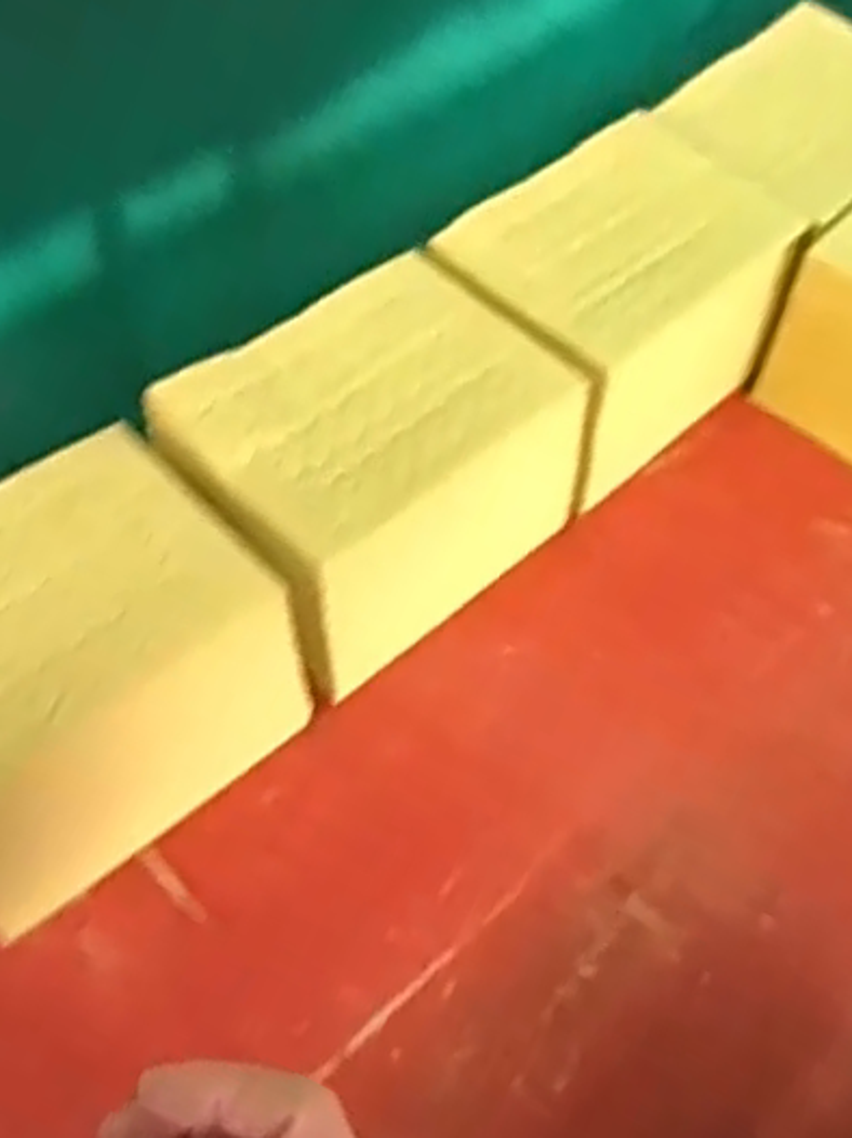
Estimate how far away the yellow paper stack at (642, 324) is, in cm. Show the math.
Opposite edges: (647, 113), (580, 511)
Real size ~ 21.7 cm
Size in pixels = sqrt((647 - 580)**2 + (511 - 113)**2) = 404 px
Focal length ~ 1240 px
Depth = focal length * real size / size in pixels = 1240 * 21.7 / 404 = 66.6 cm
